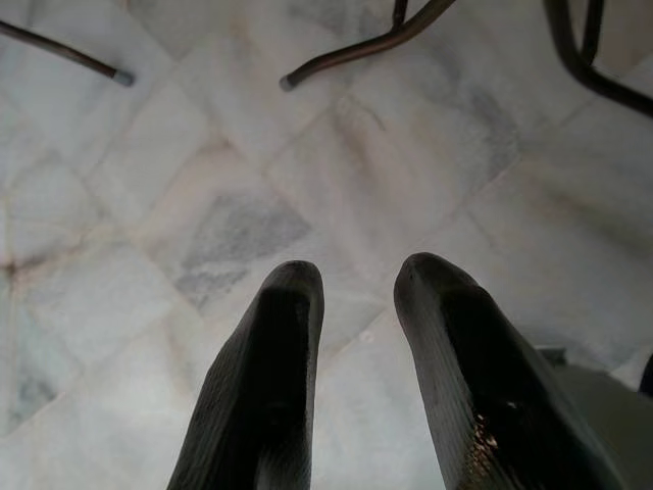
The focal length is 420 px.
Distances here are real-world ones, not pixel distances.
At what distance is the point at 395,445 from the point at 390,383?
0.305 ft

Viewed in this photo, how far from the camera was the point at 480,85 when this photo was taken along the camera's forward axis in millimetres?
684

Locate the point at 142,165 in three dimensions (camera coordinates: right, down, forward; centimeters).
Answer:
(-35.7, -15.0, 79.0)

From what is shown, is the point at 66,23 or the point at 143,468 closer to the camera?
the point at 143,468

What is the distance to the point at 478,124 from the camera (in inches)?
26.52

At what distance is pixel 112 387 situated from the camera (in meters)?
0.737

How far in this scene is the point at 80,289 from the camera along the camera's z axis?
0.777 m

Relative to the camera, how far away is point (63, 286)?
2.579 feet

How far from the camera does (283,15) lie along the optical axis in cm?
79.5

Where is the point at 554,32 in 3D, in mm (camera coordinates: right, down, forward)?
(233, -222, 431)

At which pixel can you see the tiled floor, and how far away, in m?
(256,204), 0.718 m

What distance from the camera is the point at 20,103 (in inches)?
33.73

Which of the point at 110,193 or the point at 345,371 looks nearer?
the point at 345,371

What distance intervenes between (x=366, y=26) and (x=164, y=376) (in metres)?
0.708

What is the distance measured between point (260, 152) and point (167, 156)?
0.619 ft

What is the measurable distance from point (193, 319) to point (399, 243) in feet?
1.223

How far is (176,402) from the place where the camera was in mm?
709
